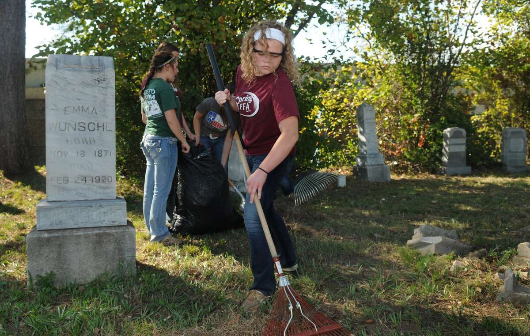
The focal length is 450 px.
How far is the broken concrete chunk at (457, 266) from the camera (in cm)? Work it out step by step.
Edge pixels: (449, 270), (465, 264)
Real size: about 13.0 cm
Apparent size = sqrt((465 - 449)^2 + (270 - 264)^2) = 17 px
Distance from the camera = focal length * real size / apparent size = 450 * 13.0 / 17 = 344.1 cm
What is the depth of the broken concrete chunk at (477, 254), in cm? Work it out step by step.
Edge pixels: (468, 257), (487, 251)
Real size: about 16.6 cm
Apparent size = sqrt((487 - 468)^2 + (257 - 251)^2) = 20 px
Distance from the camera = focal length * real size / apparent size = 450 * 16.6 / 20 = 373.5 cm
